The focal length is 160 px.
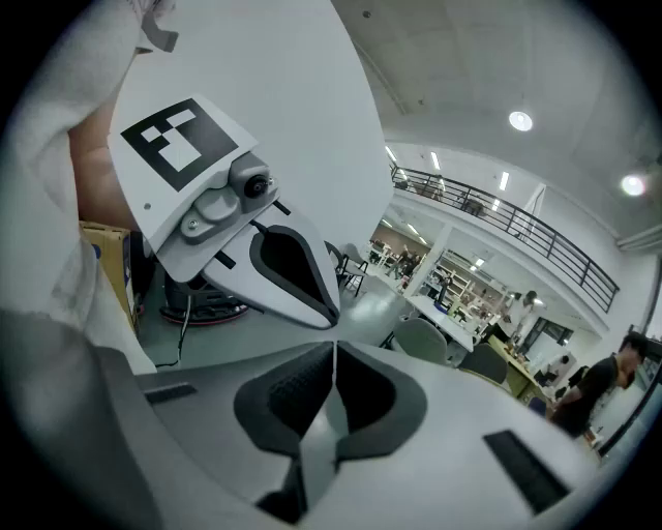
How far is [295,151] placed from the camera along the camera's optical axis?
135.0 cm

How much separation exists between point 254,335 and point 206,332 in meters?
0.381

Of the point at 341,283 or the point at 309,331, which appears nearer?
the point at 309,331

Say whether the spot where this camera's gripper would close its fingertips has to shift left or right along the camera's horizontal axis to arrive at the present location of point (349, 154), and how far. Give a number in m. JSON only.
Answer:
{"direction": "right", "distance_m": 0.200}

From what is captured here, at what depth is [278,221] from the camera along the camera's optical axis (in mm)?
119

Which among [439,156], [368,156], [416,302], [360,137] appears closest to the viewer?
[416,302]

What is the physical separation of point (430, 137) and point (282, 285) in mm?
6593

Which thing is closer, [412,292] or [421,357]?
[421,357]

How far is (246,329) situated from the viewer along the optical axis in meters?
1.147

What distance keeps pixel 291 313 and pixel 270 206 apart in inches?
3.38

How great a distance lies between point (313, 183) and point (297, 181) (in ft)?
0.742

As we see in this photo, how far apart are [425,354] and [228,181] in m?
1.192

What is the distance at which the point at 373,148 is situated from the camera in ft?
6.516

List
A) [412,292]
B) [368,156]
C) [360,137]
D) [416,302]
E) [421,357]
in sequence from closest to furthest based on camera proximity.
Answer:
[421,357]
[416,302]
[360,137]
[368,156]
[412,292]

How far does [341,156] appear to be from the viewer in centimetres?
173.2

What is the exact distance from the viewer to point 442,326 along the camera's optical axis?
1.065 meters

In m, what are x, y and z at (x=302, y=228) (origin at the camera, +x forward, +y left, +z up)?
(0.132, 0.027, 0.032)

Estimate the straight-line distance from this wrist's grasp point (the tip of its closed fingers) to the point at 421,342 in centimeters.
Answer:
106.0

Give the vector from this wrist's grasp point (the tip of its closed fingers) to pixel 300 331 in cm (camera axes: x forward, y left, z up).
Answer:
(134.2, 32.5, -60.0)

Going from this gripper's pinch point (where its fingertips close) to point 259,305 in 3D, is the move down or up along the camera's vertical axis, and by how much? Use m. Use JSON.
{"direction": "up", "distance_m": 0.026}

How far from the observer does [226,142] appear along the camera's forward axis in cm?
7.3

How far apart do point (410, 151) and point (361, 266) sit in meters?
6.549

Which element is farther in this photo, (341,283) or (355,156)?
(341,283)

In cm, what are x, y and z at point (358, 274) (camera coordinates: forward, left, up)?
(254.4, -39.7, -15.7)

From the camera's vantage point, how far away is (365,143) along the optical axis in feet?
6.024

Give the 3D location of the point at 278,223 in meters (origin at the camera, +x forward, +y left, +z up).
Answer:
(0.118, 0.044, 0.034)

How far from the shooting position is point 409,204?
4.456 metres
